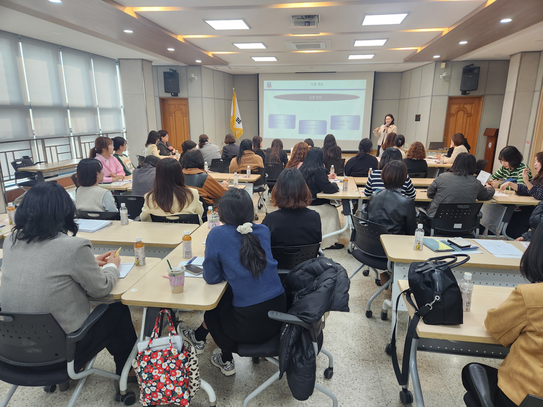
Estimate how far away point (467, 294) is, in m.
1.734
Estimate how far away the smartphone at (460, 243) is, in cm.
256.5
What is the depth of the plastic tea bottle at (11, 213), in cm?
318.5
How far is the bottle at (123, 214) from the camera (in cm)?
306.8
